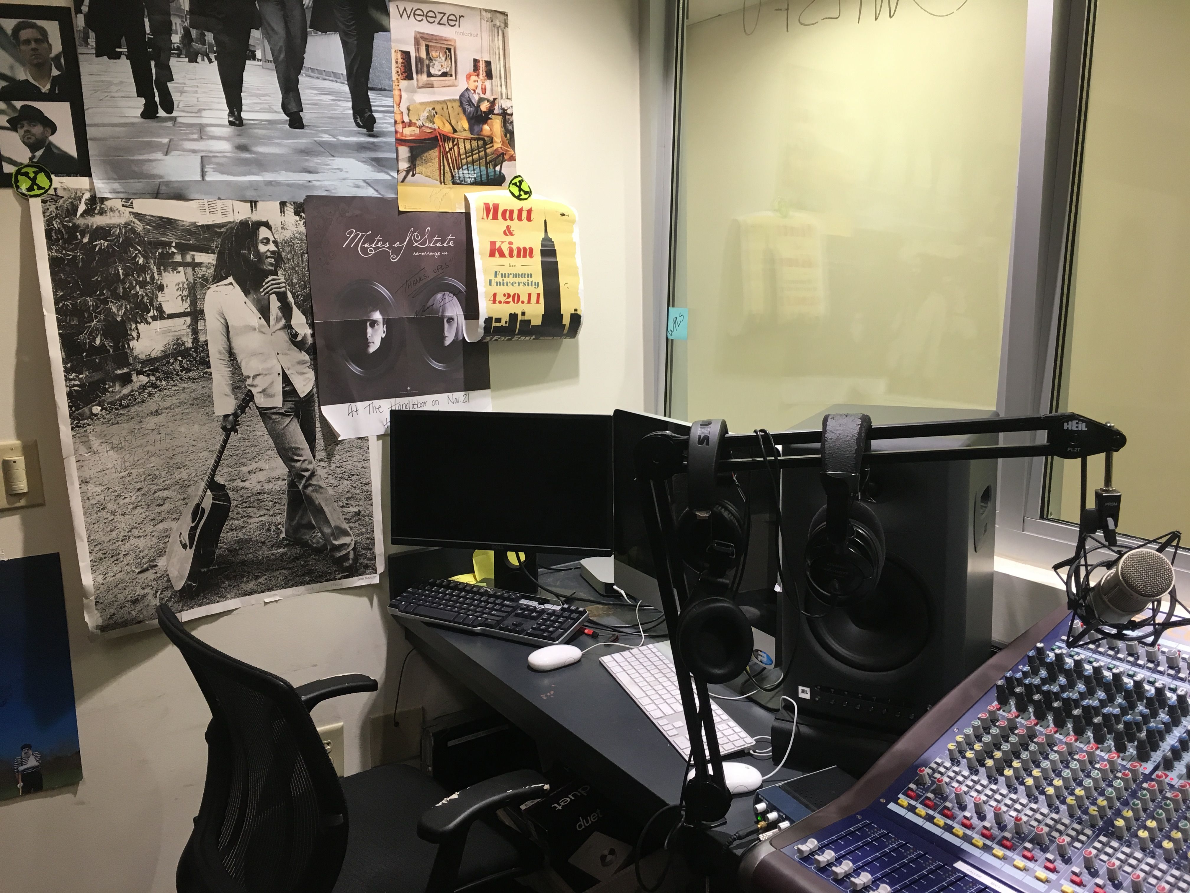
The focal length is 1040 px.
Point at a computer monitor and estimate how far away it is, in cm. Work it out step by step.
Location: (501, 481)
Opposite edges: (392, 474), (611, 488)
Size in the image = √((611 − 392)² + (488 − 474)²) = 219 px
Real size ≈ 43.8 cm
Depth = focal length × real size ÷ size in the image = 1040 × 43.8 ÷ 219 = 208.0 cm
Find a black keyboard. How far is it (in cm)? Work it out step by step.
Location: (488, 611)
Opposite edges: (393, 599), (583, 623)
Size in the image = √((583 − 393)² + (623 − 599)²) = 192 px
Real size ≈ 37.3 cm
Depth = focal length × real size ÷ size in the image = 1040 × 37.3 ÷ 192 = 202.0 cm
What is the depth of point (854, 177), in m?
2.010
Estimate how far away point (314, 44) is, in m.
1.963
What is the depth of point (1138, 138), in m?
1.658
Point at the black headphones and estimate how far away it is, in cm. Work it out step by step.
Location: (713, 565)
Opposite edges: (706, 419), (718, 681)
Size in the image = √((718 − 706)² + (681 − 419)²) = 262 px
Real size ≈ 30.5 cm
Depth = focal length × real size ÷ size in the image = 1040 × 30.5 ÷ 262 = 121.1 cm
